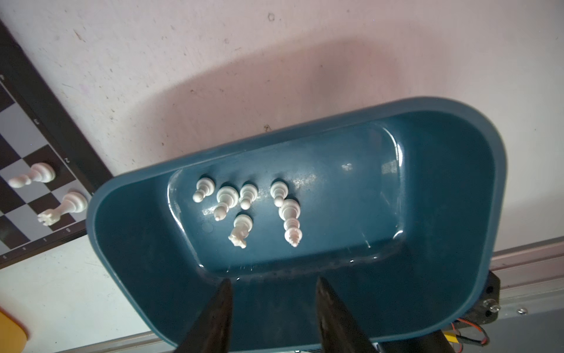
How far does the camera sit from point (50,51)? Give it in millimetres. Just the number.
148

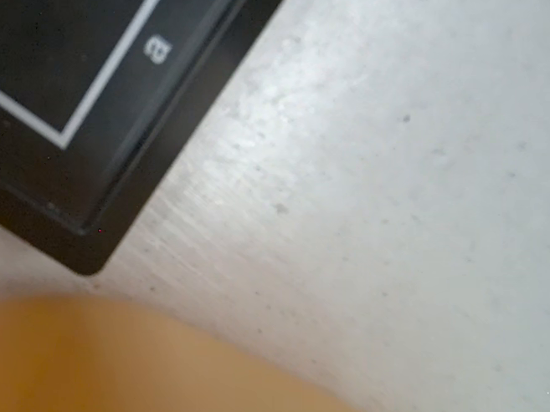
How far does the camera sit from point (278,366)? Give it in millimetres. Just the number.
112

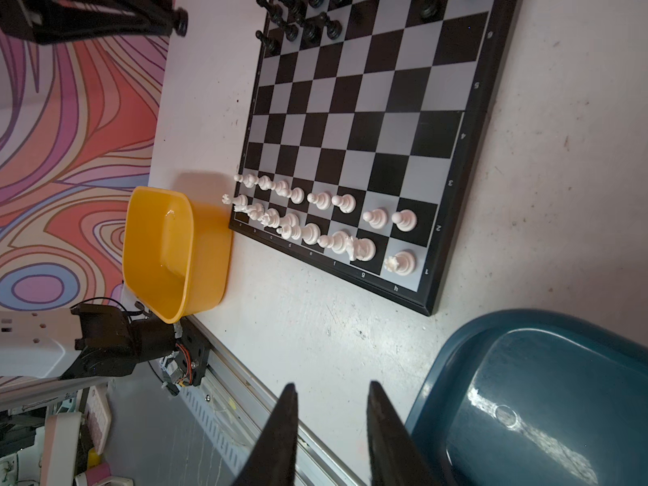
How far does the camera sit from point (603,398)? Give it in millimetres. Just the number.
153

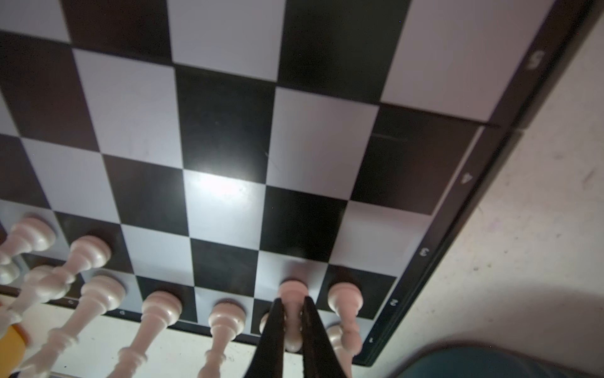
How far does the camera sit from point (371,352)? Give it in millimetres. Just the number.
124

